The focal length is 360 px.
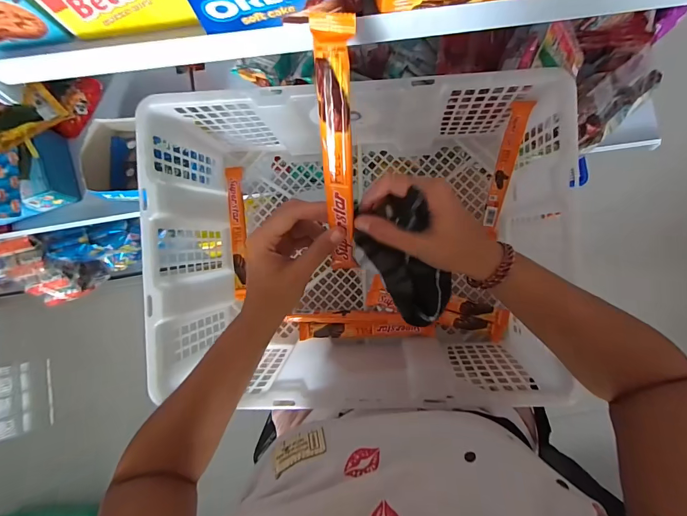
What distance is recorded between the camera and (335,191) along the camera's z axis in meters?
0.29

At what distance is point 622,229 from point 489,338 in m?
1.77

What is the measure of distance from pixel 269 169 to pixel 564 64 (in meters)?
0.47

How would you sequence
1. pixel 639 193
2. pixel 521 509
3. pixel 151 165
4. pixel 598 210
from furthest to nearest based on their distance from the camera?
pixel 598 210, pixel 639 193, pixel 151 165, pixel 521 509

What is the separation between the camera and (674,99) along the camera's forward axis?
4.440 feet

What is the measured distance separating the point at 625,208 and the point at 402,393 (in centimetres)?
195.8

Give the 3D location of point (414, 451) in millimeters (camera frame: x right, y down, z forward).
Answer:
(57, 152, 287)

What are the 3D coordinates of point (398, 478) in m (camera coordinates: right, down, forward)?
(0.041, 0.162, 0.269)

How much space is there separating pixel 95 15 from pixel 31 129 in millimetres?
510

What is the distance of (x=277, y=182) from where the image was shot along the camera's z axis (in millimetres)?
567

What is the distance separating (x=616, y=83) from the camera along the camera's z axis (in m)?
0.56

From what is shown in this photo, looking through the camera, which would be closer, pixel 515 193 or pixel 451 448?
pixel 451 448

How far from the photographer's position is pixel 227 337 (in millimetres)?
347

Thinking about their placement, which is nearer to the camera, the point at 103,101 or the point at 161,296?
the point at 161,296

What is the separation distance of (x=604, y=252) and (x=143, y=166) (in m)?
2.21

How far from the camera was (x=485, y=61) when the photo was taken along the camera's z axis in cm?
53.7

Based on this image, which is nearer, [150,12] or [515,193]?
[150,12]

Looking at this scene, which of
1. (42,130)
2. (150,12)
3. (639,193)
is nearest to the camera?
(150,12)

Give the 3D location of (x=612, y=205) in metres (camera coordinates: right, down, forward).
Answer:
(1.408, -0.276, 1.799)

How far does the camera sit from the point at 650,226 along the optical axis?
1.64 m

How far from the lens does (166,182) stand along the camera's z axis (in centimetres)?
43.6

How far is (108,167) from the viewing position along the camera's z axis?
2.243 feet

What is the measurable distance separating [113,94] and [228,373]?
622mm
